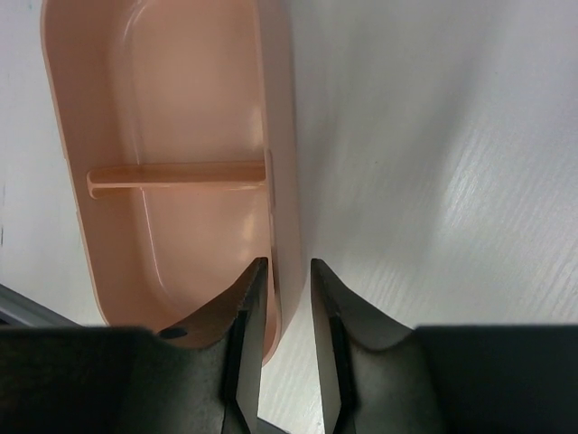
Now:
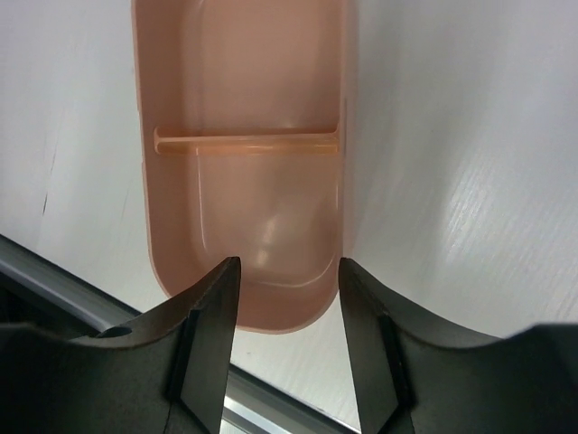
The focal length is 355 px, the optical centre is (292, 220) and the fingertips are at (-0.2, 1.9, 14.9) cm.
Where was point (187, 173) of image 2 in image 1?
[133, 210]
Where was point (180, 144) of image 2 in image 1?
[117, 187]
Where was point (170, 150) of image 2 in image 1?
[108, 192]
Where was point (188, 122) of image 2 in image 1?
[128, 159]
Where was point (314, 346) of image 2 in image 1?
[287, 372]
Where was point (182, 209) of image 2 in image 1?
[132, 249]
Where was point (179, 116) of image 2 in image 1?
[117, 153]
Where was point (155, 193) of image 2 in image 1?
[96, 240]
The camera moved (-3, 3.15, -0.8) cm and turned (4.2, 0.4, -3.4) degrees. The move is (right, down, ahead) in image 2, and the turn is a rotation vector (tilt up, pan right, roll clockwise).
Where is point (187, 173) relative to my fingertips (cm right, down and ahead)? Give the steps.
Match in image 1: (133, 210)
Lens distortion: small
With the camera's turn undone = (133, 210) rotated by (-4.2, -0.4, 3.4) degrees = (130, 227)
Disparity in x = 130 - 187 = -57 px
Pixels from centre = 130 - 292 = -162 px
Depth = (focal length * move right - pixels from centre * move ahead) / disparity = (355 * (-3) - (-162) * (-0.8)) / (-57) = (-1065 - 129.6) / (-57) = -1194.6 / (-57) = 21.0 cm
Right of the camera = (x - centre x) * depth / focal length = (187 - 292) * 21.0 / 355 = -6.2 cm
Down from the camera = (y - centre y) * depth / focal length = (173 - 220) * 21.0 / 355 = -2.8 cm
From the fingertips = (right, down, depth) - fingertips = (-6.2, -2.8, 21.0) - (-0.2, 1.9, 14.9) = (-6.0, -4.7, 6.1) cm
Between the fingers? no
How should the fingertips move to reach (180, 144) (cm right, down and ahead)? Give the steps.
Match in image 1: (117, 187)
Lens distortion: small
With the camera's turn undone = (117, 187) rotated by (-4.2, -0.4, 3.4) degrees = (116, 203)
Disparity in x = 116 - 180 = -64 px
Pixels from centre = 116 - 292 = -176 px
Depth = (focal length * move right - pixels from centre * move ahead) / disparity = (355 * (-3) - (-176) * (-0.8)) / (-64) = (-1065 - 140.8) / (-64) = -1205.8 / (-64) = 18.8 cm
Right of the camera = (x - centre x) * depth / focal length = (180 - 292) * 18.8 / 355 = -5.9 cm
Down from the camera = (y - centre y) * depth / focal length = (144 - 220) * 18.8 / 355 = -4.0 cm
From the fingertips = (right, down, depth) - fingertips = (-5.9, -4.0, 18.8) - (-0.2, 1.9, 14.9) = (-5.7, -5.9, 3.9) cm
Between the fingers? no
